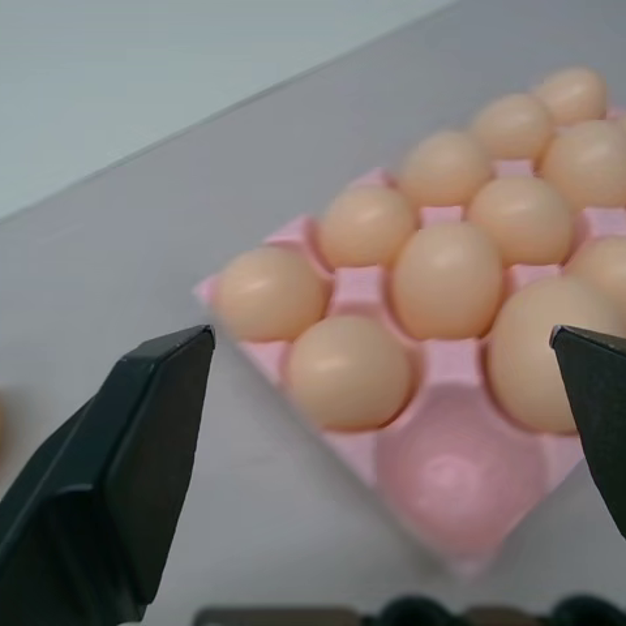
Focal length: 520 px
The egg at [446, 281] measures 3.7 centimeters across.
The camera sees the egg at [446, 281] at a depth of 16.9 centimeters.
